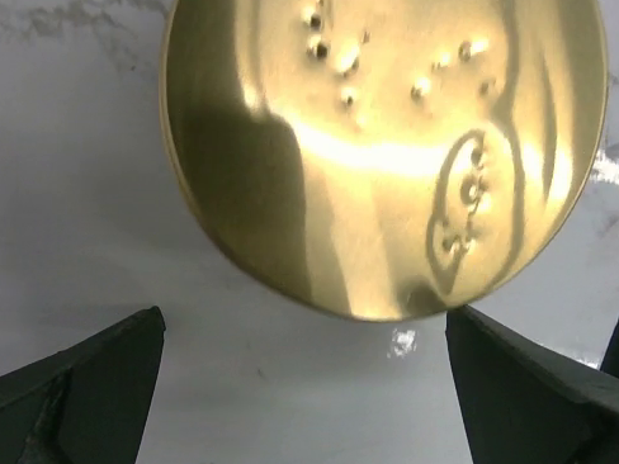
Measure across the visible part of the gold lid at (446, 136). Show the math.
Physical size: about 8.2 cm
Opposite edges: (164, 136), (600, 136)
Size in pixels = 600 - 164 = 436 px
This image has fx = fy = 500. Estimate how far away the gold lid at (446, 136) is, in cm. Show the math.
Distance from the camera = focal length * physical size / size in pixels = 500 * 8.2 / 436 = 9.4 cm
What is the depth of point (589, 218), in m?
0.174
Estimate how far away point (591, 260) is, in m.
0.177
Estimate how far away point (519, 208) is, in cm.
9.5
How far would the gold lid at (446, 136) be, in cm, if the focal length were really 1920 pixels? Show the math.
Distance from the camera = focal length * physical size / size in pixels = 1920 * 8.2 / 436 = 36.1 cm
